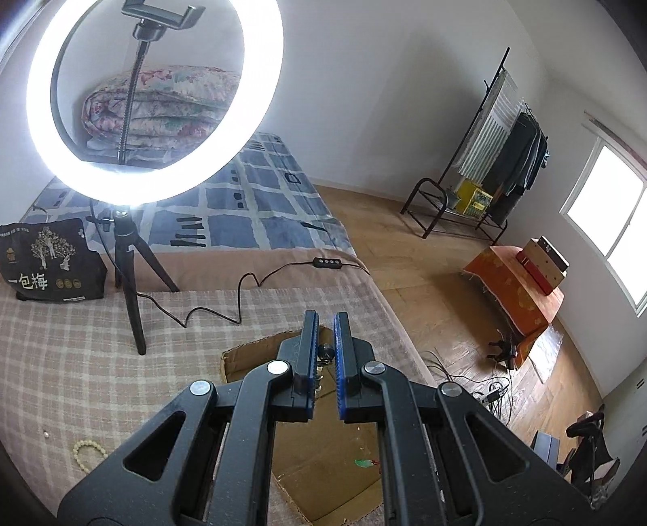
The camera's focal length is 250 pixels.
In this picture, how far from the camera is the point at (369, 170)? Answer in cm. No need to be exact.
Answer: Roughly 183 centimetres.
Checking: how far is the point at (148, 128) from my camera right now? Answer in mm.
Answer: It's about 670 millimetres away.
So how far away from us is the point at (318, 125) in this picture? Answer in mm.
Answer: Estimated at 1438 millimetres.
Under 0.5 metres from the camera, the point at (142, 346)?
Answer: Yes
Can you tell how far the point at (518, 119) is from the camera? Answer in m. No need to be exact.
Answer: The depth is 1.40 metres.
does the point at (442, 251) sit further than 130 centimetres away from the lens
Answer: Yes
